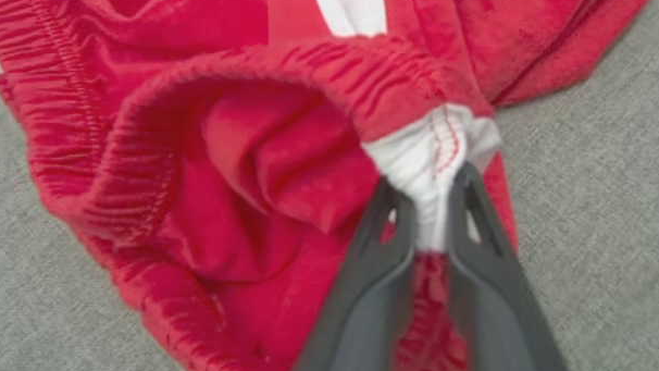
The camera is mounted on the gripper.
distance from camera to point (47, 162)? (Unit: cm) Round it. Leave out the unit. 14
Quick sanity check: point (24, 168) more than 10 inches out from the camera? No
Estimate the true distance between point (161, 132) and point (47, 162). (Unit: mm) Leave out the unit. 40
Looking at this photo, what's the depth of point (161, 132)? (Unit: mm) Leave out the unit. 122
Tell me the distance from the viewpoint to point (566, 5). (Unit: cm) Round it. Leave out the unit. 14
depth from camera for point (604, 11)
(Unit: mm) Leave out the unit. 148
